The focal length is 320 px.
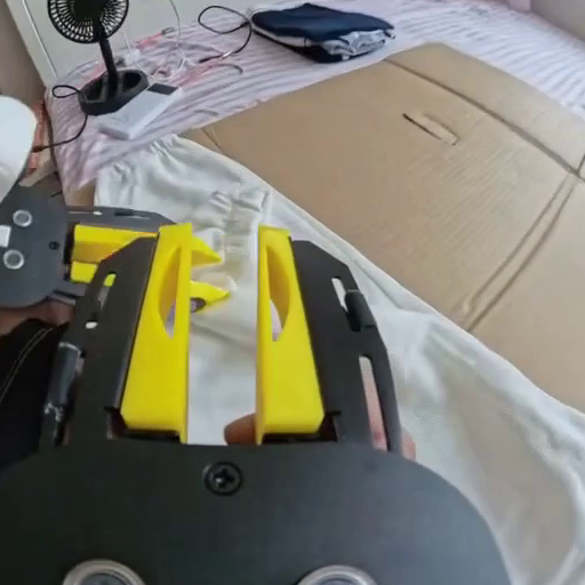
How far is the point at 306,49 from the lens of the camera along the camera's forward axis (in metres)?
1.074

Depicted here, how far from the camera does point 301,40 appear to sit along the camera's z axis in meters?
1.036

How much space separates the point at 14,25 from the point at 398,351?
7.481ft

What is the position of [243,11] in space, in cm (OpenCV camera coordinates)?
(-18.9, -152.1, 132.3)

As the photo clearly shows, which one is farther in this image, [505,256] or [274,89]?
[274,89]

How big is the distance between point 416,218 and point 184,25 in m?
1.588

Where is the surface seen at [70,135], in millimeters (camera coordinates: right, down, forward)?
(-756, -528, 839)

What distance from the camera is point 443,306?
1.912ft

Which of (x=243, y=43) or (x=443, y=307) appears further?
(x=243, y=43)

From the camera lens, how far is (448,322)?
542 millimetres

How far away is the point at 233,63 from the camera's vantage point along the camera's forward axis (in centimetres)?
104.8

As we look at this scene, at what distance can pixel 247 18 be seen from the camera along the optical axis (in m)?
1.233

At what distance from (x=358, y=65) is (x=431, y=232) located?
2.589ft

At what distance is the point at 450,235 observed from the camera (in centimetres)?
66.2

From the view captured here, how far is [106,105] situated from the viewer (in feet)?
2.847

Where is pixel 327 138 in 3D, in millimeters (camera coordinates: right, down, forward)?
(106, -400, 800)

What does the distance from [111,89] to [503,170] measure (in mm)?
1344

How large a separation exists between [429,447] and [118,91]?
1.345 meters

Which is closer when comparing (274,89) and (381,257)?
(381,257)

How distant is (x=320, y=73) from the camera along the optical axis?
0.993 meters

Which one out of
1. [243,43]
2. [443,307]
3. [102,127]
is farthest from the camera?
[243,43]

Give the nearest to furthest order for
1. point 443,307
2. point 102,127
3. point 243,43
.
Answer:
point 443,307, point 102,127, point 243,43

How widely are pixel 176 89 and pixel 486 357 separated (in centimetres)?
115.0
